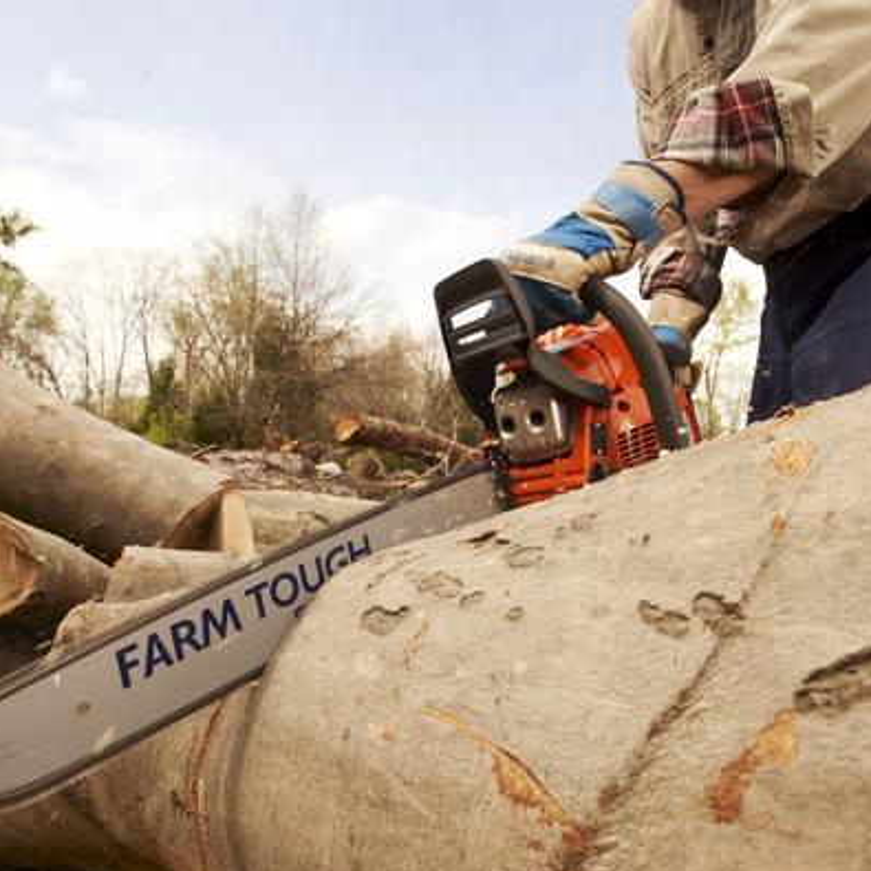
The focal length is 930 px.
Distance of the orange chainsaw housing near [589, 420] from the lens (inches)? Roughly is fine. 36 inches.
What's the actual width across the orange chainsaw housing near [589, 420] (inches)? Roughly is fine. 8 inches.
I'm about to grab the chainsaw engine cover near [532, 422]. How wide is it (inches)? Roughly is fine. 3 inches.
Please report the distance between the lens and the work glove near [596, 241]. Measure in inches. Roughly is fine. 34 inches.
How far is the chainsaw engine cover near [532, 422] from me, looking through this camera (inches)? Roughly is fine. 36 inches.
